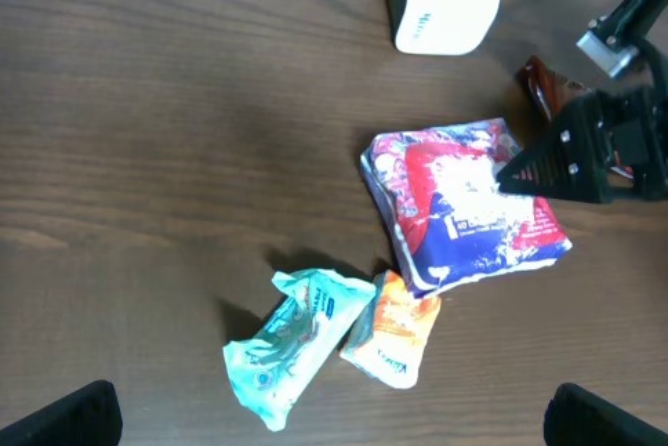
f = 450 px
> Along the viewing direction, how far away is the teal packet seen at 273,361? Answer in a sentence.
Looking through the camera, the teal packet seen at 273,361 is about 0.295 metres away.
> Is the teal packet seen at 273,361 leftward or rightward of the gripper? Answer in a sentence.
With the gripper as reference, the teal packet seen at 273,361 sits to the left.
> Q: lateral offset of the snack packet seen at 384,350 from the end effector's fingertips. Answer in a sentence.
The arm's lateral step to align the jaws with the snack packet seen at 384,350 is 0.038 metres to the right.
> Moving forward 0.08 metres along where it's aimed, does the hand stay short of the snack packet seen at 384,350? Write 1 for yes and 0 for no.
1
